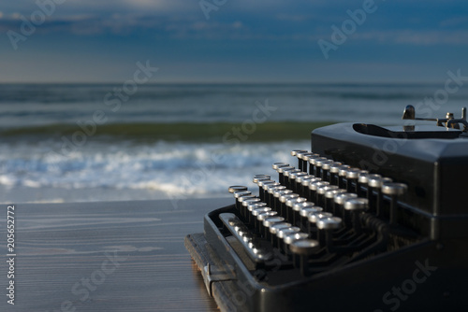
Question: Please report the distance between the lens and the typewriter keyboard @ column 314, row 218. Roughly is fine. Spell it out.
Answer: Six hundred sixty-four millimetres

